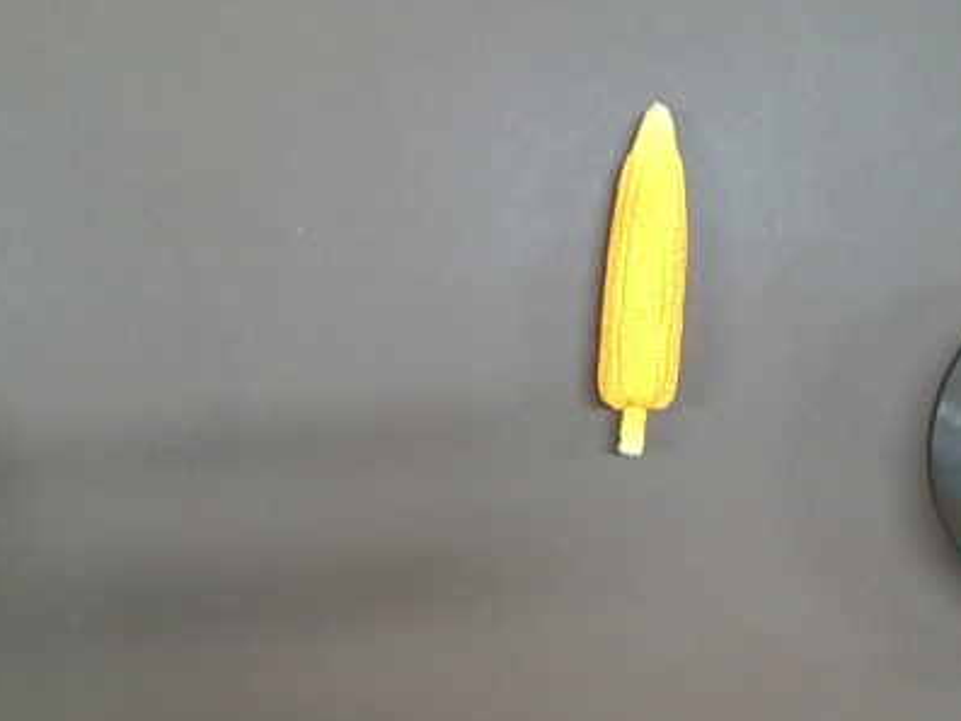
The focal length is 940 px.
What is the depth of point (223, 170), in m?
0.573
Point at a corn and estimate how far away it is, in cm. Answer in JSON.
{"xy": [645, 260], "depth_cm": 55.5}
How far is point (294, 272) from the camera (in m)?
0.585
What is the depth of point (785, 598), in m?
0.627
